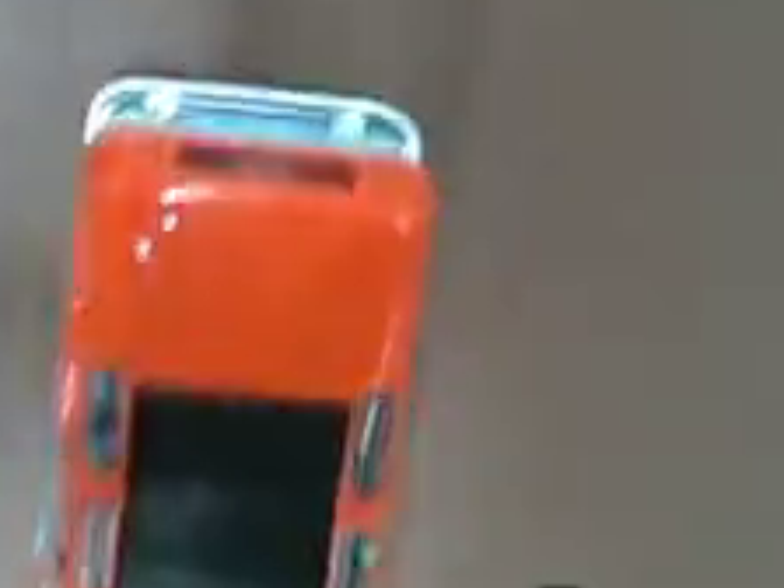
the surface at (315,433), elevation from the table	5.2 cm
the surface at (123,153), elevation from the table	4.3 cm
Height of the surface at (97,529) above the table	5.0 cm
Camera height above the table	21.5 cm
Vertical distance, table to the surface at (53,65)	0.0 cm
